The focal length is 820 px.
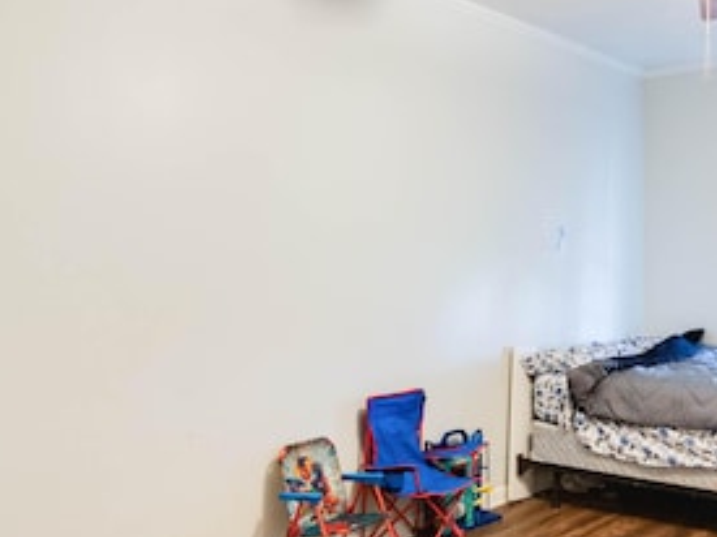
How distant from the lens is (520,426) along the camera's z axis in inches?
168

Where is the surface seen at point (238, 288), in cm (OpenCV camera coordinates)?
(-43, 8, 324)

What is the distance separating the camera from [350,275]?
3584 millimetres

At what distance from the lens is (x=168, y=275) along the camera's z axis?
3.05 m

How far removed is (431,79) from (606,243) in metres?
1.77

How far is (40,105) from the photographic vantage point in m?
2.80

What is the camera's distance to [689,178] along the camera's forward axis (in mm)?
5111

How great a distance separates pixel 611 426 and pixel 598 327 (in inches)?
44.6

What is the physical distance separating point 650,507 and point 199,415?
2.41 meters

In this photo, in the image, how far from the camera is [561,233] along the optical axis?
183 inches

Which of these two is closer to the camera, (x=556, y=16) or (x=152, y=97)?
(x=152, y=97)

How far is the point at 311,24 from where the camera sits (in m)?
3.48

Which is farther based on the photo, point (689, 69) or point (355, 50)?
point (689, 69)

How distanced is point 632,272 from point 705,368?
4.50ft

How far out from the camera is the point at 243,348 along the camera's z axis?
324cm

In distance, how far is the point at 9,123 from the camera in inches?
108

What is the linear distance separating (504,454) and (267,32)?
2393mm

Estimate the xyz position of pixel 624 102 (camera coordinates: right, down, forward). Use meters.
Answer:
(1.75, -1.10, 5.21)

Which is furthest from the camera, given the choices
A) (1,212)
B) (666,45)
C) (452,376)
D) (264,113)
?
(666,45)

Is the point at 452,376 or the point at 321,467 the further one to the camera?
the point at 452,376

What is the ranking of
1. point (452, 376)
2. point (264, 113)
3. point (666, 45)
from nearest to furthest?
point (264, 113), point (452, 376), point (666, 45)

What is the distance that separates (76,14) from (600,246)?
128 inches

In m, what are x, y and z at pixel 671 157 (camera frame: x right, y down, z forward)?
(2.09, -0.75, 5.21)
